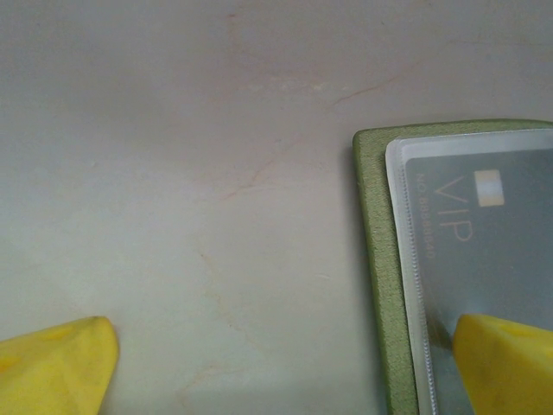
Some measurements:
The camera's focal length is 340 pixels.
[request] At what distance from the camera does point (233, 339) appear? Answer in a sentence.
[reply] It's about 9.9cm away.
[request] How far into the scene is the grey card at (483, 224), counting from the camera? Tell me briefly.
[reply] Around 10.3cm.
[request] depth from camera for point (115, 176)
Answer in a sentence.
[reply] Its depth is about 10.1cm.
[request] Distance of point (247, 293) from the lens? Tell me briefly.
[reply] About 10.1cm.
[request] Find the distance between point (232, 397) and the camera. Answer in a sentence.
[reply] Point (232, 397) sits about 9.7cm away.
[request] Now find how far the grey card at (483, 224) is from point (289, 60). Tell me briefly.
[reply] Estimated: 8.0cm.
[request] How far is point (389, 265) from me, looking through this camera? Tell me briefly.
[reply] Close to 10.0cm.
